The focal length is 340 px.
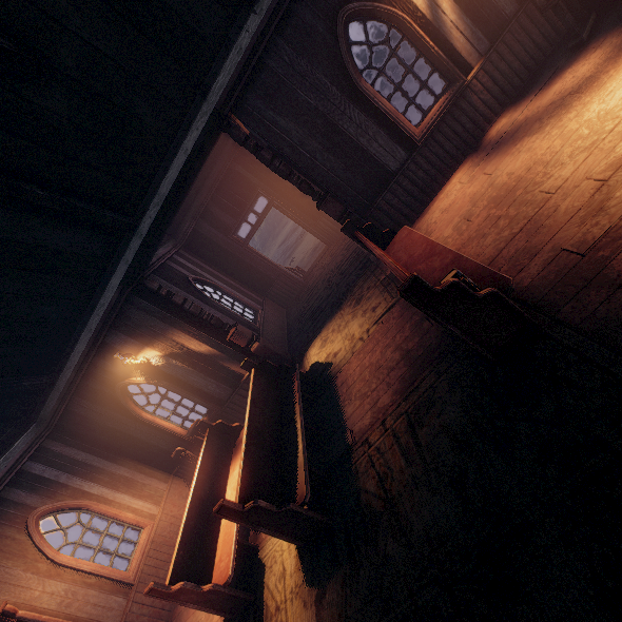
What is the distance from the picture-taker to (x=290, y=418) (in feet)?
17.2

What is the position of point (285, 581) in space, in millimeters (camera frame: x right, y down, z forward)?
(-315, 3288, 4071)

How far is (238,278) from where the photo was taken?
35.5ft

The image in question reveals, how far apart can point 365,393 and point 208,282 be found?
5970mm

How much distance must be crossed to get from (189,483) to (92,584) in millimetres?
2812

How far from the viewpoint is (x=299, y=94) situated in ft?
18.2

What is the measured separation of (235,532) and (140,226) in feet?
17.2

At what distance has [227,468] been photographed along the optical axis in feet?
20.6

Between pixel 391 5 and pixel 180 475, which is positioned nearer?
pixel 391 5

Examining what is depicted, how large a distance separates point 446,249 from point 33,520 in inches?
329

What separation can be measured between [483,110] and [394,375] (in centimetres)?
489

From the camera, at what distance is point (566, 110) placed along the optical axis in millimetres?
4432

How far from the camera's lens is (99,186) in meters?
5.43

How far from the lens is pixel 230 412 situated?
7.93 m

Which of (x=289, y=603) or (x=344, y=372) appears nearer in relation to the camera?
(x=289, y=603)

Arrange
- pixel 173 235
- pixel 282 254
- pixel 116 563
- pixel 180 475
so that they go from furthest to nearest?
1. pixel 282 254
2. pixel 116 563
3. pixel 173 235
4. pixel 180 475

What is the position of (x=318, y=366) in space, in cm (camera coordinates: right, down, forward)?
(15, 108, 658)

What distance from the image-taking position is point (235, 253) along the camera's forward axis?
1049 cm

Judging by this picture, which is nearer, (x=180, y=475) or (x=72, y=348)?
(x=72, y=348)

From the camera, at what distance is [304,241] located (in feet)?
66.5

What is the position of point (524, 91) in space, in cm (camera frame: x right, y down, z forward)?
(354, -365, 563)

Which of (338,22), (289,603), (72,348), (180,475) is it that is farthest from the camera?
(180,475)

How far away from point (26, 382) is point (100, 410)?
153 centimetres
